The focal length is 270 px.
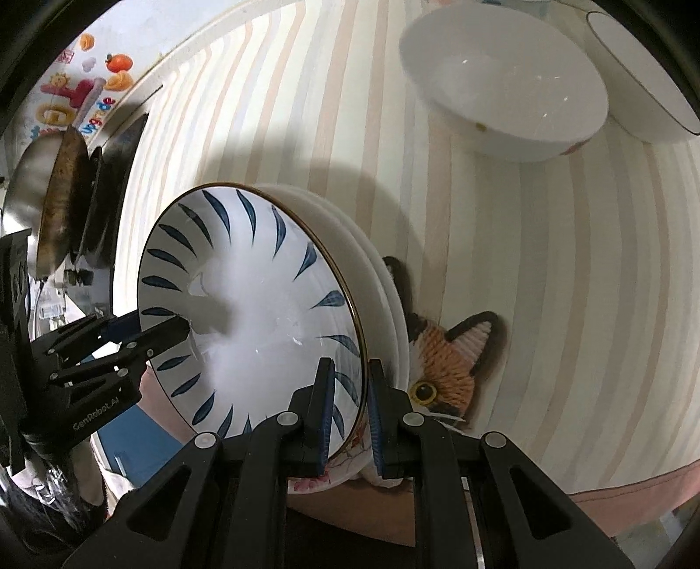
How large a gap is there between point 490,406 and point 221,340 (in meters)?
0.178

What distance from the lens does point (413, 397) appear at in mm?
153

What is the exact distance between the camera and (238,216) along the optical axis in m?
0.136

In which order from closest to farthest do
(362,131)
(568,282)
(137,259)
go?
(568,282), (362,131), (137,259)

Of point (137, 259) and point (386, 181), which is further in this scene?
point (137, 259)

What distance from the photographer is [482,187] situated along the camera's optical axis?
13.2 centimetres

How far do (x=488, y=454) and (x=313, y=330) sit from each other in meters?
0.104

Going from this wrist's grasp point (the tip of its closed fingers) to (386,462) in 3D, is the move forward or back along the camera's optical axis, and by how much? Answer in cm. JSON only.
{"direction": "back", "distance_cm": 6.7}

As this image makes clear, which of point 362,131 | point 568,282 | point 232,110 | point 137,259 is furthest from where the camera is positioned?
point 137,259

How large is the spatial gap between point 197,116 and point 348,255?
27.4 centimetres

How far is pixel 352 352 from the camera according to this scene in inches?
5.00

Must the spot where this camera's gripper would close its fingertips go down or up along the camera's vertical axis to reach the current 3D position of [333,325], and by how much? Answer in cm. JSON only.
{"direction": "up", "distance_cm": 2.3}

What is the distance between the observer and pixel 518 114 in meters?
0.117

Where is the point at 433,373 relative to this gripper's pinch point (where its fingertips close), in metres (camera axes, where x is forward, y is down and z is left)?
(0.019, 0.008, -0.049)

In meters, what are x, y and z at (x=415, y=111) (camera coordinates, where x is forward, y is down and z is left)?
(0.141, -0.120, -0.043)

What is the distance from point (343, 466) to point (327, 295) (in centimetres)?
9.5

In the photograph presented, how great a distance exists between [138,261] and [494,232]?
0.371 metres

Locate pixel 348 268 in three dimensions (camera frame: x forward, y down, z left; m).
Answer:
(0.111, -0.012, 0.000)

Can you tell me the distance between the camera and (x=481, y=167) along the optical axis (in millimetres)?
131

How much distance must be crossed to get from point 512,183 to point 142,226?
1.248 feet

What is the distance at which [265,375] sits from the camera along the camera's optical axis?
0.159m

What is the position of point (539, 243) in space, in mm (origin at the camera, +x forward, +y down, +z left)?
(122, -30, -108)

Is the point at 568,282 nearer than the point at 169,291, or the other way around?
the point at 568,282

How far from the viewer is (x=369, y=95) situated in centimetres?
15.0

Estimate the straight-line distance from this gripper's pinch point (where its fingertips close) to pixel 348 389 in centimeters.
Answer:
1.1

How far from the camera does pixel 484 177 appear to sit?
5.16 inches

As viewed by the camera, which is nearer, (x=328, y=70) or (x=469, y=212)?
(x=469, y=212)
